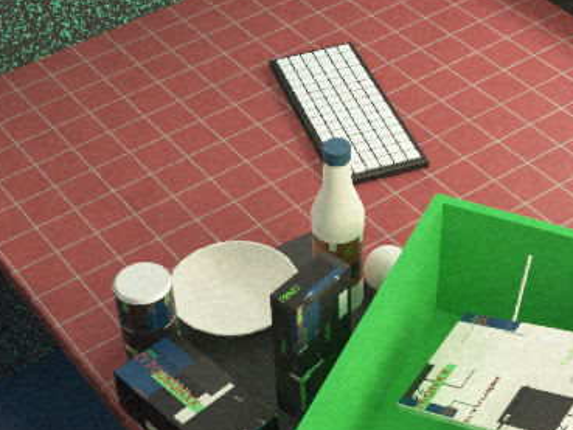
Straight-line distance, the bowl at pixel (230, 287) to the point at (378, 156) in metres? Number only.
Answer:
0.30
depth check: the point at (378, 156) vs the bottle at pixel (339, 215), which is farther
Answer:
point at (378, 156)
Between the bowl at pixel (230, 287) and the box at pixel (309, 329), which is nearer the lens?
Answer:
box
Which sits in front relative to the camera, the point at (36, 41) or the point at (404, 357)?
Answer:
point at (404, 357)
